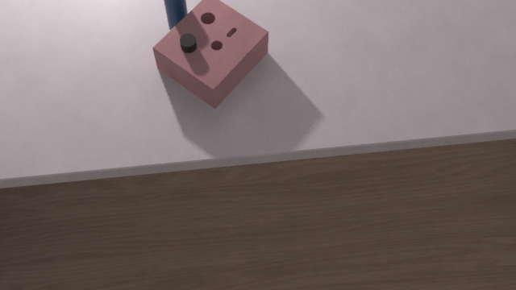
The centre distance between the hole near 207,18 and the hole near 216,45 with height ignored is 0.05 metres.
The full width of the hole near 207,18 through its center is 0.02 metres.
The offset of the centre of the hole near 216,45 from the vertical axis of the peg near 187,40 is 0.04 metres.
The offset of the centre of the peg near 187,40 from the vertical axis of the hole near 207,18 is 0.06 metres.
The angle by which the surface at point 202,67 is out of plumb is 90 degrees.
